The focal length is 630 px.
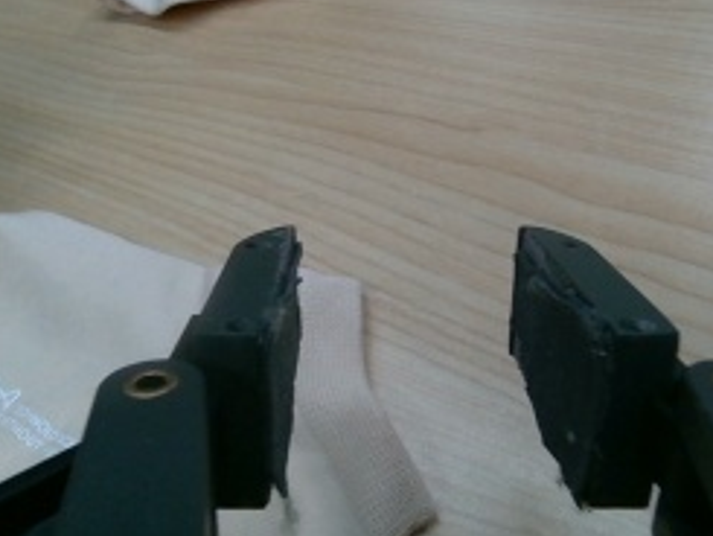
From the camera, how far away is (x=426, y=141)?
8.27 inches

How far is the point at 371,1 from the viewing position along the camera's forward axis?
269 millimetres

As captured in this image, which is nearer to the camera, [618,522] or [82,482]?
[82,482]

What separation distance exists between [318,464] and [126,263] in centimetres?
9.4

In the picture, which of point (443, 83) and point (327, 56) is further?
point (327, 56)

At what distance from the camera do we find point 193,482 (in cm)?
5.6

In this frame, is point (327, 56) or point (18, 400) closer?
point (18, 400)

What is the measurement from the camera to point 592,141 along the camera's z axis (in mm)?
196

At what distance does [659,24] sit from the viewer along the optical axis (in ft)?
0.735

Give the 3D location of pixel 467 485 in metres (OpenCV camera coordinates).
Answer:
(0.024, 0.048, 0.142)

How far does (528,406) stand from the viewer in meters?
0.150

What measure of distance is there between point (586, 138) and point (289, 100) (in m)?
0.108

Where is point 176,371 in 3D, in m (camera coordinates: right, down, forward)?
(-0.020, 0.011, 0.071)

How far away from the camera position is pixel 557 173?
191mm

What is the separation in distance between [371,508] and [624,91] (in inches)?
6.09

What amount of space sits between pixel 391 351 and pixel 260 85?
5.22 inches

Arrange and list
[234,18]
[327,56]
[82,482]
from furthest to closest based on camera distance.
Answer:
[234,18] → [327,56] → [82,482]

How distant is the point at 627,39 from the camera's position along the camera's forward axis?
0.222 meters

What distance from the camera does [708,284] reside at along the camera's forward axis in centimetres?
15.9

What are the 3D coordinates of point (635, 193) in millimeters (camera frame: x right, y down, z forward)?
(80, -21, 180)

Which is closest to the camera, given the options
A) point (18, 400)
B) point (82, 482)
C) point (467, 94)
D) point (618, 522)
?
point (82, 482)

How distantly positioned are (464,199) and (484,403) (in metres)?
0.066

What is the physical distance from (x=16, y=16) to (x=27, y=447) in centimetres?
25.9
